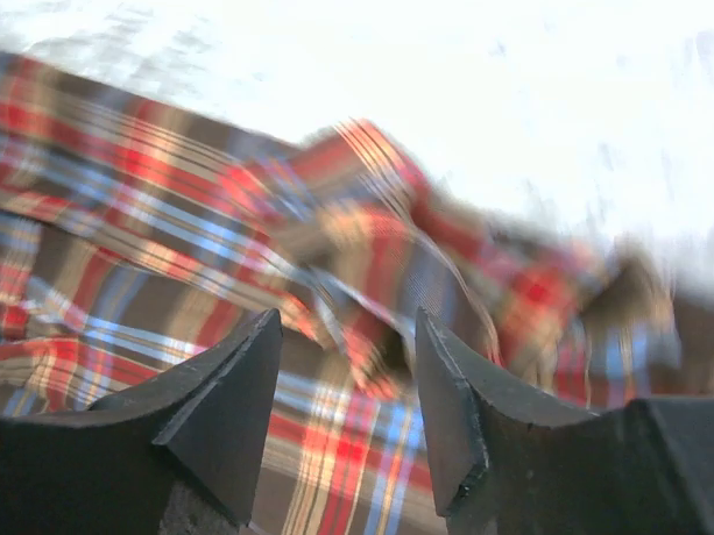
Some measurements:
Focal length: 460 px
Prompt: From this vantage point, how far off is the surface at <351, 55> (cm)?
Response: approximately 34.6 cm

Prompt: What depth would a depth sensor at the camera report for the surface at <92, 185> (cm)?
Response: approximately 35.9 cm

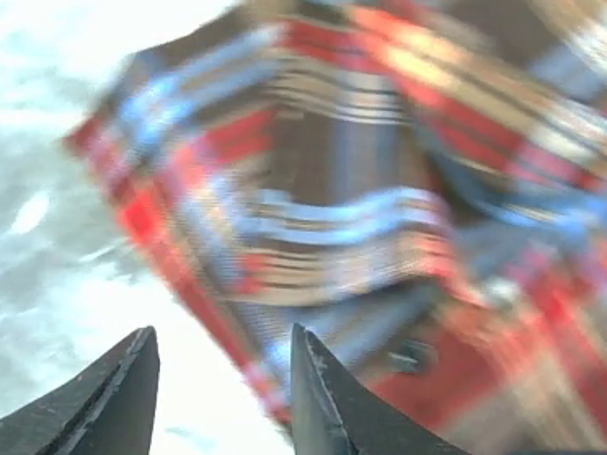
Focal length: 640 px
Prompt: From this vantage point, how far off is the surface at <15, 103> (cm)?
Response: approximately 32.7 cm

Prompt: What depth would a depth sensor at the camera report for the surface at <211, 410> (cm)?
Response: approximately 30.7 cm

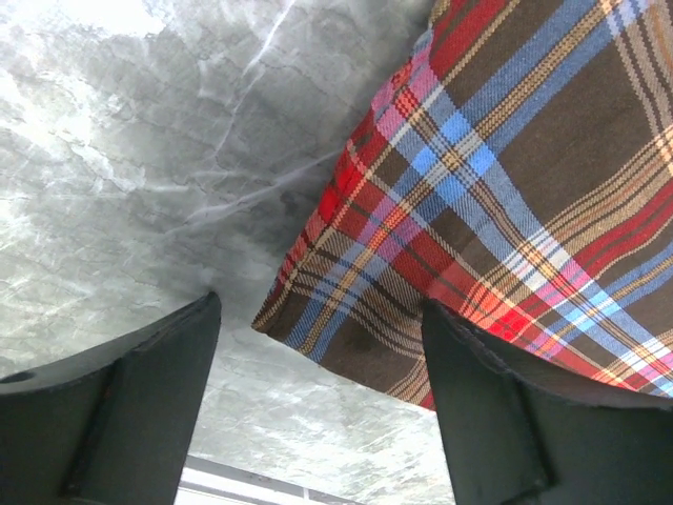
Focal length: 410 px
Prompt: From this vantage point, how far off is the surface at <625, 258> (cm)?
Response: approximately 16.7 cm

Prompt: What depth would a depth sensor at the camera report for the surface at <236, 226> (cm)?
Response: approximately 13.4 cm

